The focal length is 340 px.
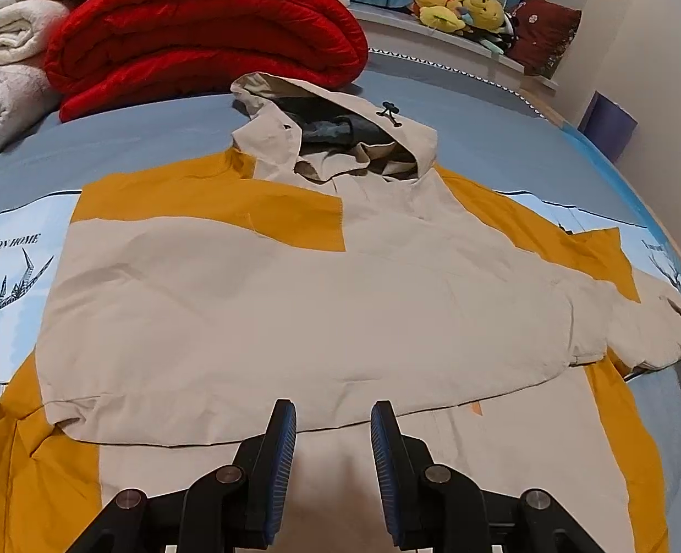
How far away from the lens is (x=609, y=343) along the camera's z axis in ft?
0.906

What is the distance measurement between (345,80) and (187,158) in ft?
1.064

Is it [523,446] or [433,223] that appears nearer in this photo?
[523,446]

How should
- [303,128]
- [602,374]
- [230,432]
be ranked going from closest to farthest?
[230,432] < [602,374] < [303,128]

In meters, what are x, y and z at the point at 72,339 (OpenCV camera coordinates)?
(-0.182, 0.036, 0.173)

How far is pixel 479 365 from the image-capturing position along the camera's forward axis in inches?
9.22

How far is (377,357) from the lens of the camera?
0.728 ft

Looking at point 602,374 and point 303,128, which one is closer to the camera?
point 602,374

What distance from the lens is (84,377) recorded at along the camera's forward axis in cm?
16.3

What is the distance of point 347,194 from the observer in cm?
32.9

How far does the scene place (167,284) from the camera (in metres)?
0.218

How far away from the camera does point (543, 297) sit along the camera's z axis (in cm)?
29.7

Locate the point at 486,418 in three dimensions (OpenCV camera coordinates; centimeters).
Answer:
(10.5, 9.8, 20.9)

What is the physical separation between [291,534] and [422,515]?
12.3 centimetres

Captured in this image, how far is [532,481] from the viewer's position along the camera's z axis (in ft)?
0.587

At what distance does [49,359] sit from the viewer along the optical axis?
0.160 m

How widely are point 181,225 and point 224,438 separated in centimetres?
15.8

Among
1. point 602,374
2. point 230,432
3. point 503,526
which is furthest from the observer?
point 602,374

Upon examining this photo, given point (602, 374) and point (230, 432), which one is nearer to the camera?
point (230, 432)

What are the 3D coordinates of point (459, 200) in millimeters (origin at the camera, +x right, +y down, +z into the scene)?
(136, -89, 366)

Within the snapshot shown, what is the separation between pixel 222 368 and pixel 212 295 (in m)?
0.055

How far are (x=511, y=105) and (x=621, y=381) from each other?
0.930 meters

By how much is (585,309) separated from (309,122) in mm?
388
